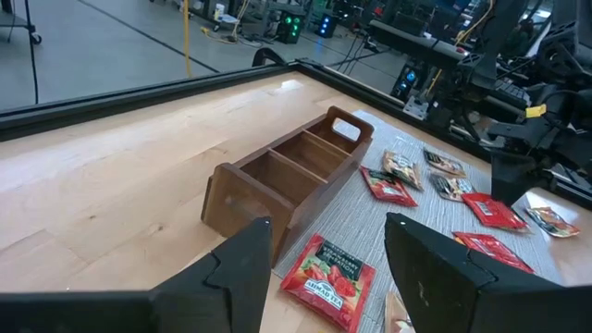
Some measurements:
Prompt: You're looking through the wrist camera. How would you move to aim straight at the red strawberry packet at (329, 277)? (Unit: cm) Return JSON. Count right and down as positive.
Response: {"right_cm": 1.5, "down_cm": 11.4}

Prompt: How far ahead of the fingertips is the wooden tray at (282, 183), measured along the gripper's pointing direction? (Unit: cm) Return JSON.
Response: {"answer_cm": 18.5}

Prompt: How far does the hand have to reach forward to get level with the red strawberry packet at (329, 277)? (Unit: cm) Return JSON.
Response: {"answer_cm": 10.7}

